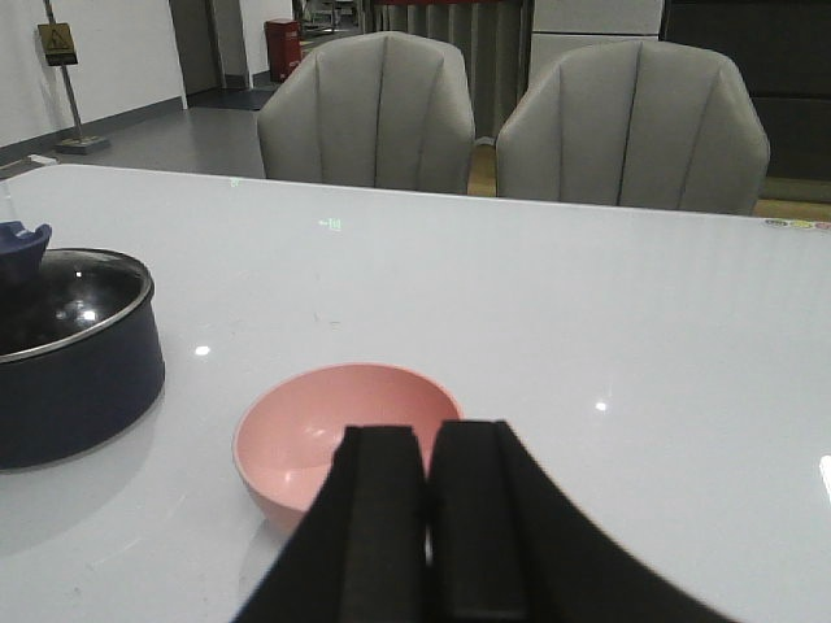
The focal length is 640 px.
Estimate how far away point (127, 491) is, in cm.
41.1
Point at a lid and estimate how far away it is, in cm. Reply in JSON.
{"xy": [82, 291], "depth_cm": 46.5}
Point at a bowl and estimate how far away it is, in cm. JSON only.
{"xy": [290, 434], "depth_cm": 40.7}
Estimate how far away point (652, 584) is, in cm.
7.1
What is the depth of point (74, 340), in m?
0.403
